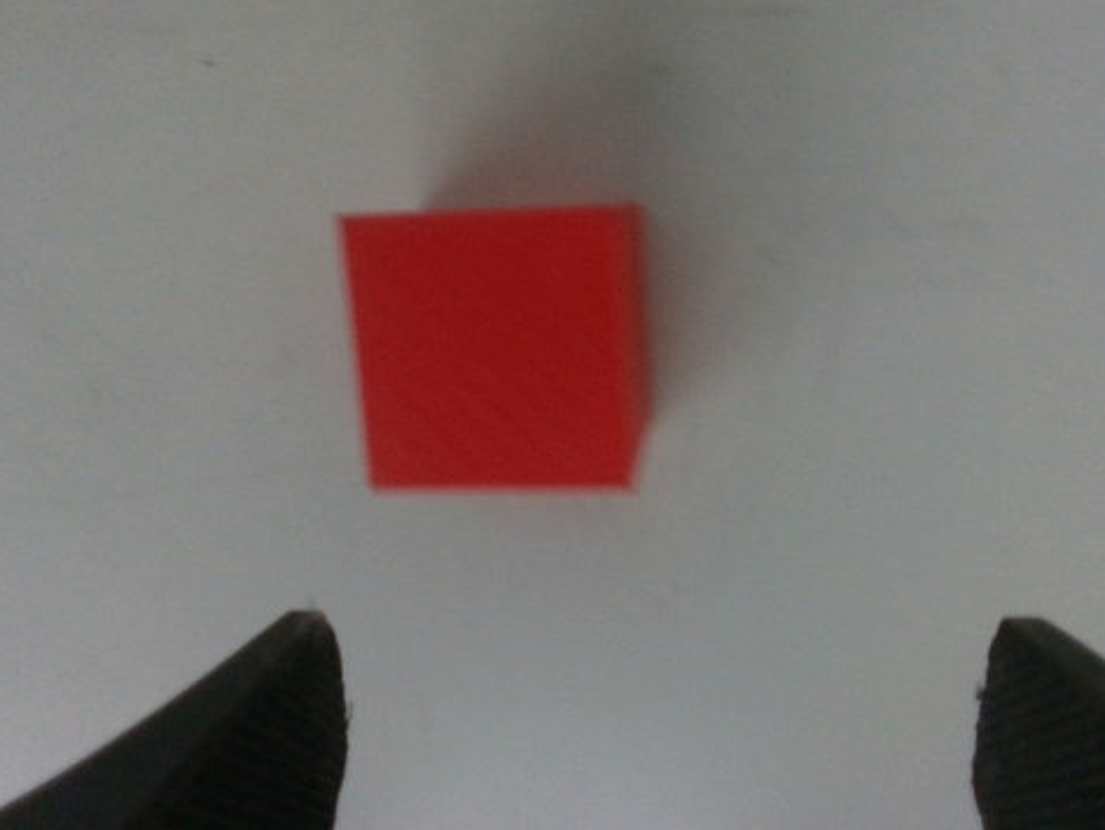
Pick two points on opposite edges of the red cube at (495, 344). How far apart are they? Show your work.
Physical size ≈ 4.8 cm
Edge pixels: (491, 208), (501, 488)
Size in the image = √((501 - 491)² + (488 - 208)²) = 280 px
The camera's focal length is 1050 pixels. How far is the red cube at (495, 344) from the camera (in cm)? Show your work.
Distance from the camera = focal length × physical size / size in the image = 1050 × 4.8 / 280 = 18.0 cm
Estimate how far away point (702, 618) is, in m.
0.243
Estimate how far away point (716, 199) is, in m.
0.224
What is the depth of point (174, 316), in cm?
24.1
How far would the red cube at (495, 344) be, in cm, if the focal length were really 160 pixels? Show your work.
Distance from the camera = focal length × physical size / size in the image = 160 × 4.8 / 280 = 2.7 cm
